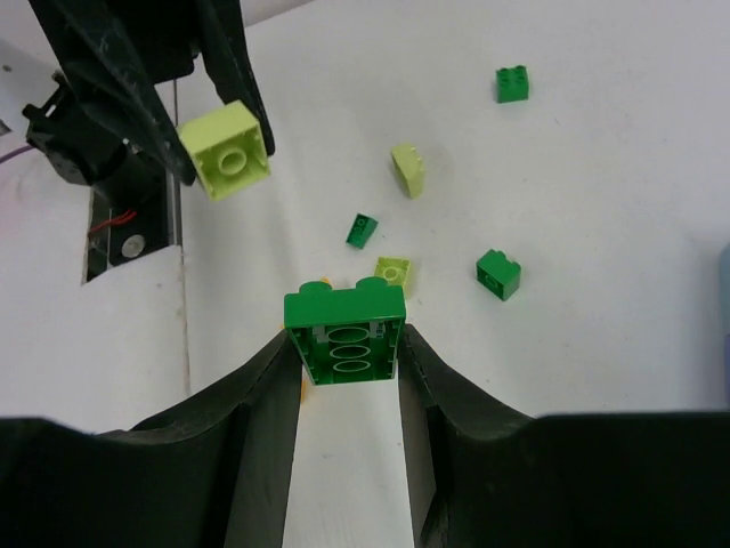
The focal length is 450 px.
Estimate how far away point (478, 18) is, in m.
0.567
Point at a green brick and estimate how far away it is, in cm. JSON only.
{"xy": [224, 142], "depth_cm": 19.0}
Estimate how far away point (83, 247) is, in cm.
54.0
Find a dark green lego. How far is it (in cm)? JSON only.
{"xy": [323, 319], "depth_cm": 11.9}
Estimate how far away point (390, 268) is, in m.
0.401
